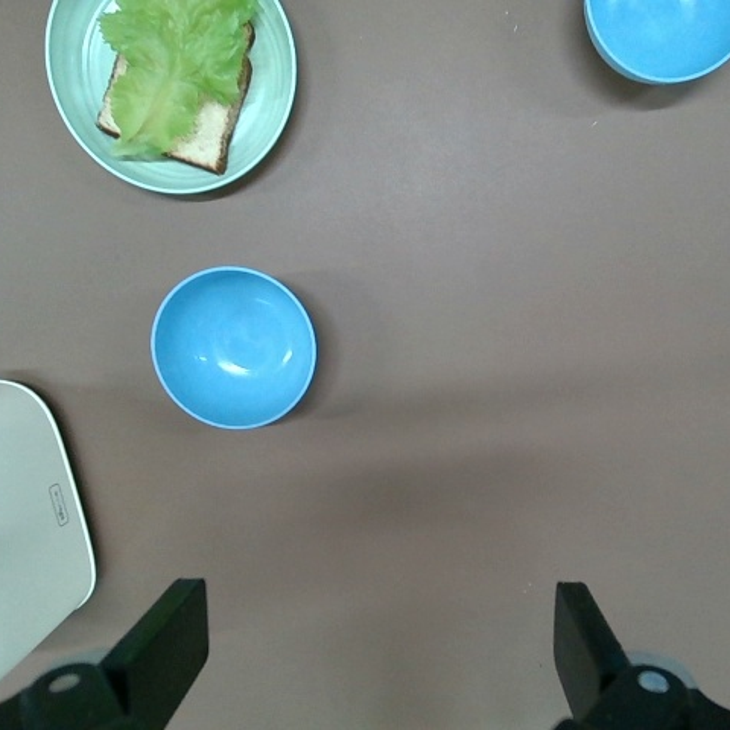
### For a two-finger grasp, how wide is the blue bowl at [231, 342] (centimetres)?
13.2cm.

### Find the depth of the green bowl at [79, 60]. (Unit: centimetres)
47.8cm.

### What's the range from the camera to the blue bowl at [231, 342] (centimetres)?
51.7cm.

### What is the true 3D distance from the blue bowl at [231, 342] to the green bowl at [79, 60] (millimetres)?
259mm.

